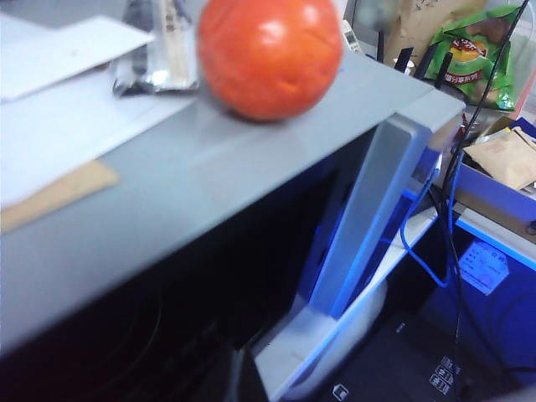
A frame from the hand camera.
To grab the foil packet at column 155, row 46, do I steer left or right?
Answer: It's left for the foil packet at column 155, row 46.
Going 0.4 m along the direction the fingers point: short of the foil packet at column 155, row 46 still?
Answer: no
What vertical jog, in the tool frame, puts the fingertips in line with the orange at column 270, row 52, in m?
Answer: Shift 0.055 m up.
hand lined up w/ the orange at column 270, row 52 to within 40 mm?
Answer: no
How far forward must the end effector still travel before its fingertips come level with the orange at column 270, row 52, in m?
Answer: 0.118 m or so.
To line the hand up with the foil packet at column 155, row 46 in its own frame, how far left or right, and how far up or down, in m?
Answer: You'd move 0.071 m left and 0.047 m up.
